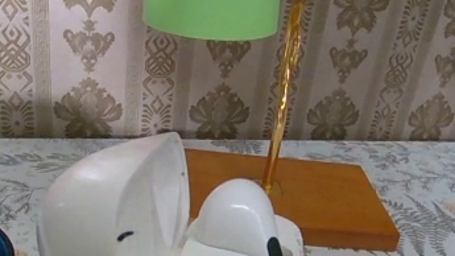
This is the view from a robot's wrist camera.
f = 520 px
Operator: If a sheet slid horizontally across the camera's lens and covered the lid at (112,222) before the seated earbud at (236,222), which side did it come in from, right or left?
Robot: left
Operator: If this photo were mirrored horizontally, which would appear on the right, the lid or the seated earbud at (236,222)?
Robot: the lid
